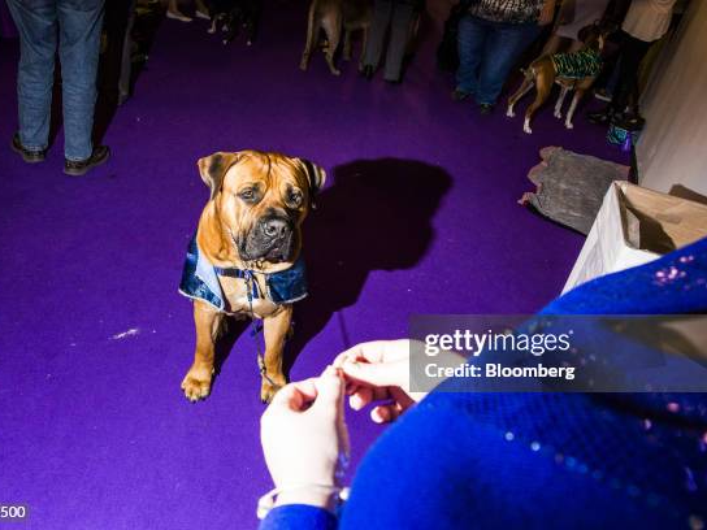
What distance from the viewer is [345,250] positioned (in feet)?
11.2

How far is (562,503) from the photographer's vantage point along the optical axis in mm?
489

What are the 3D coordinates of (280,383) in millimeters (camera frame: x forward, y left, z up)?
(2440, 348, -562)

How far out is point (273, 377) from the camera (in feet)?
7.96

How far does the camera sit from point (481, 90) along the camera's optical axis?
5.65 meters

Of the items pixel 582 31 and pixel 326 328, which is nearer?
pixel 326 328

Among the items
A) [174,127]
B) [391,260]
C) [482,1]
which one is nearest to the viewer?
[391,260]

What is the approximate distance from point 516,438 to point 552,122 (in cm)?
579

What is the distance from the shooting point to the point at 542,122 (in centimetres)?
563

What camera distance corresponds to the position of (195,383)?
237 cm

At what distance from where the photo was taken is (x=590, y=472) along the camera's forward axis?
0.49m

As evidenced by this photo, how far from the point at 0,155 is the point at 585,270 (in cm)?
388

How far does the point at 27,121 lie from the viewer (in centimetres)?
343

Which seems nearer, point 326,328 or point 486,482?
point 486,482

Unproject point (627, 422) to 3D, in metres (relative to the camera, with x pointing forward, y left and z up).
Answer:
(0.53, -0.27, -0.16)

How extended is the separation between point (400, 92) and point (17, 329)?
14.7 ft

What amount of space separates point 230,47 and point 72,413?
4.82 meters

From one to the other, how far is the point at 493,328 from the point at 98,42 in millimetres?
3010

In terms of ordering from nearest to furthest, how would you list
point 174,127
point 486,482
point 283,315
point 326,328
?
point 486,482 < point 283,315 < point 326,328 < point 174,127

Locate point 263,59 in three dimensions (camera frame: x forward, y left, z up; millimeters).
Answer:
(5788, 1016, 2314)

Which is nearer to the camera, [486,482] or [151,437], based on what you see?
[486,482]

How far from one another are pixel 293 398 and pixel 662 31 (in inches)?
232

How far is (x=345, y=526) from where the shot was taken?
0.59m
